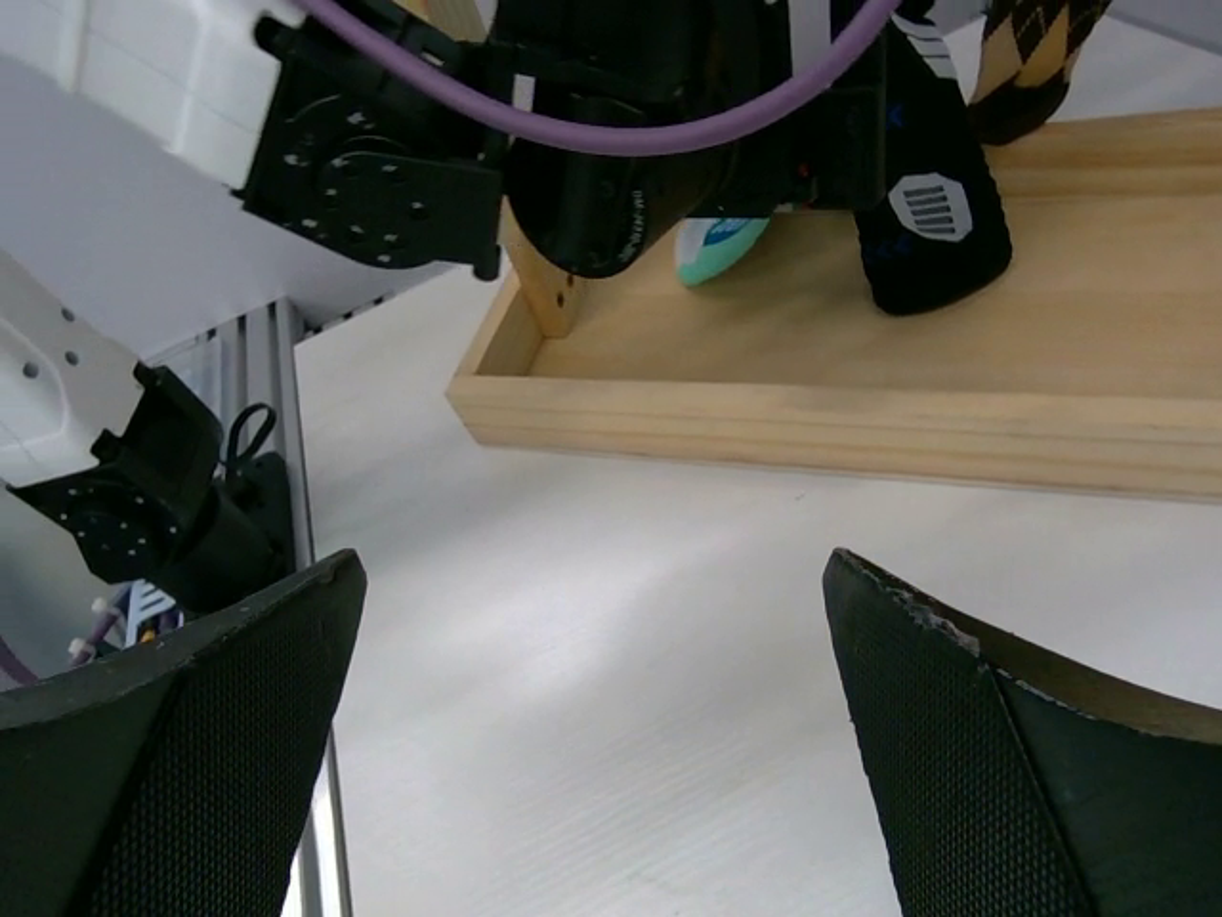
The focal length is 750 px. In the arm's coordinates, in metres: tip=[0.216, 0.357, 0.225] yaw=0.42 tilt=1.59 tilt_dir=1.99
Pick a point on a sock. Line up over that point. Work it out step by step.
Sock: pixel (1033, 37)
Spot straight below the gripper: (730, 844)
Error right in the picture ≈ 0.225 m
Error up in the picture ≈ 0.368 m
Picture right, in the arm's axes = (cos(yaw), sin(yaw)) = (cos(0.42), sin(0.42)) = (0.913, 0.408)
Picture up, in the arm's axes = (-sin(yaw), cos(yaw)) = (-0.408, 0.913)
Move = error right * picture right + error up * picture up = 0.225 * (0.913, 0.408) + 0.368 * (-0.408, 0.913) = (0.055, 0.428) m
Target = tip + move = (0.216, 0.357) + (0.055, 0.428) = (0.271, 0.785) m
Length of the move = sqrt(0.055^2 + 0.428^2) = 0.432 m
Lined up before moving (within 0.02 m)? 0.432 >= 0.02, so no
